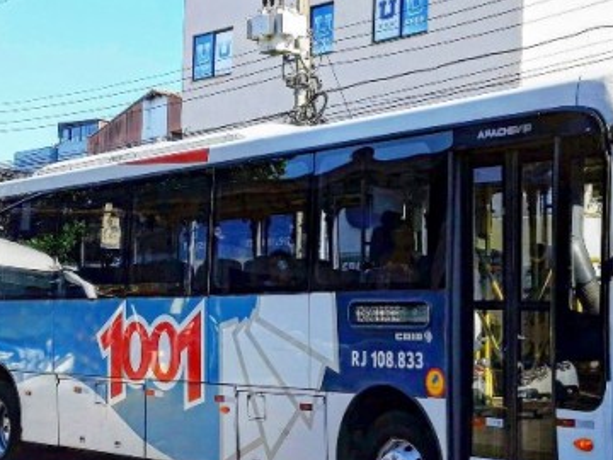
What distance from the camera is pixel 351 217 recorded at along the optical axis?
32.3ft

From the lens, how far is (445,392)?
8.88 meters

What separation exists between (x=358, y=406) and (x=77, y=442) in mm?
4305

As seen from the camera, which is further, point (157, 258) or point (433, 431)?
point (157, 258)

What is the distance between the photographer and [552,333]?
8.15m

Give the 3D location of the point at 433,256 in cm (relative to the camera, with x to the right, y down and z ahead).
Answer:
(91, 19, 908)

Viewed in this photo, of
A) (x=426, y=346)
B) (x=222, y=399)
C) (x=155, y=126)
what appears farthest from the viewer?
(x=155, y=126)

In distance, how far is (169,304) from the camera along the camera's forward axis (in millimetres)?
11745

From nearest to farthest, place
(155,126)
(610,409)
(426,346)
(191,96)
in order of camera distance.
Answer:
(610,409) → (426,346) → (191,96) → (155,126)

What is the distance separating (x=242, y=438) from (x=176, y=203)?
7.69ft

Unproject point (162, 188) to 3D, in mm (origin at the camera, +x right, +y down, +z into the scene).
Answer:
(-1343, -389, 12011)

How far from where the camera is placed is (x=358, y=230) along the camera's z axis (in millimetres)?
9765

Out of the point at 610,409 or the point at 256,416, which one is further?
the point at 256,416

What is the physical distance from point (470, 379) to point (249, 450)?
260 centimetres

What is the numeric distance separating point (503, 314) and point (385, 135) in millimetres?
1816

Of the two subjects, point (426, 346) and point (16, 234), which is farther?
point (16, 234)

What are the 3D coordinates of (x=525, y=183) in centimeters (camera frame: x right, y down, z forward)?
(150, -32, 862)

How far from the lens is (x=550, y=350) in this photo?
821cm

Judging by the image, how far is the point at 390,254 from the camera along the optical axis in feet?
31.0

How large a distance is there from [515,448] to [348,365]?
174 cm

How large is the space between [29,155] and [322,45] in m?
26.6

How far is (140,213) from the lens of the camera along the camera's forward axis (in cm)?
1223

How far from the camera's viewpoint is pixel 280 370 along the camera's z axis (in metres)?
10.4
